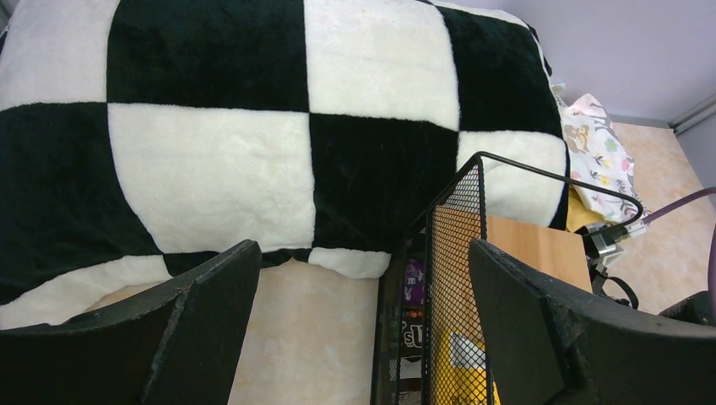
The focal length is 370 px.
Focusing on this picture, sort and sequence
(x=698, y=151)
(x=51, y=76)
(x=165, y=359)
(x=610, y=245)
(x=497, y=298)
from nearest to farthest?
(x=165, y=359)
(x=497, y=298)
(x=51, y=76)
(x=610, y=245)
(x=698, y=151)

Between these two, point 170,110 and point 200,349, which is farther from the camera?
point 170,110

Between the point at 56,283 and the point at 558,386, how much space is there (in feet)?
1.319

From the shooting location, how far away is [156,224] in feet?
1.012

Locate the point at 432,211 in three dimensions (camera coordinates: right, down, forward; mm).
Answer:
(60, 8, 320)

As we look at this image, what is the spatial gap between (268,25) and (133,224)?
0.204 m

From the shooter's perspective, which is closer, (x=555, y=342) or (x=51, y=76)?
(x=555, y=342)

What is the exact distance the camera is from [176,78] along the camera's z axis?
28.4cm

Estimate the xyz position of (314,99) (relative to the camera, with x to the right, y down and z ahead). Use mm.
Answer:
(-42, -88, 311)

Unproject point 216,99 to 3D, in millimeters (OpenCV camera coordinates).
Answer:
(-117, -82, 289)

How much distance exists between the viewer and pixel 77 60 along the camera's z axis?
276mm

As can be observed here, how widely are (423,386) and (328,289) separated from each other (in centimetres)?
19.2

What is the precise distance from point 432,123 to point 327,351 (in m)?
0.267

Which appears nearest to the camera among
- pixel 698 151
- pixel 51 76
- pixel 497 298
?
pixel 497 298

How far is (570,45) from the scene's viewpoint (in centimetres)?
59.2

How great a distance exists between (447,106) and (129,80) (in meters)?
0.273

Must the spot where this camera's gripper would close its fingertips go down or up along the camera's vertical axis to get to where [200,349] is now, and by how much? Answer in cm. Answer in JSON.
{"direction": "down", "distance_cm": 1.9}

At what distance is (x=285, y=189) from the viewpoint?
314mm

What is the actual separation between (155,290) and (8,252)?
0.981ft

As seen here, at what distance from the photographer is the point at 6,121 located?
269mm

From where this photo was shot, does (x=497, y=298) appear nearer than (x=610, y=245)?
Yes

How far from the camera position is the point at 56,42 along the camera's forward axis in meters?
0.281

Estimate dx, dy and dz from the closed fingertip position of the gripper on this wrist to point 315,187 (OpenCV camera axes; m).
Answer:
(-0.043, -0.032, 0.172)

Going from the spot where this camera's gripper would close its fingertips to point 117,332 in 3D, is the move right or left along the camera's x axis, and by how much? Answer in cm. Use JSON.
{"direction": "left", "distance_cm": 4.3}

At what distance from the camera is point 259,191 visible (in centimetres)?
30.9

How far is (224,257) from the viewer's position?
119 millimetres

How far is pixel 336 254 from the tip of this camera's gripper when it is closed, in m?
0.248
